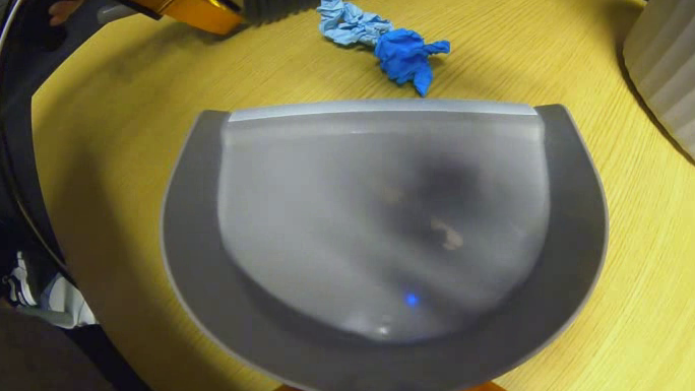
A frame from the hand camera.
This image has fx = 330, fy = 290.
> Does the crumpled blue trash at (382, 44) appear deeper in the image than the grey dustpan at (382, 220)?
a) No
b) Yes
b
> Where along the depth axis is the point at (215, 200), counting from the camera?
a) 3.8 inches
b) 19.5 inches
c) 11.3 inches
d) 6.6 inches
d
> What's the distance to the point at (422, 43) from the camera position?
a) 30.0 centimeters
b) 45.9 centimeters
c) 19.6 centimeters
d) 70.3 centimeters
c
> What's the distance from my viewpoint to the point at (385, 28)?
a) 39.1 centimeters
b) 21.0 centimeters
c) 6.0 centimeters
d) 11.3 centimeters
b
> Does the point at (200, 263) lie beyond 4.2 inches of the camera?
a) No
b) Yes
b
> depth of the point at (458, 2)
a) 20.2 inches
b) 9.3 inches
b
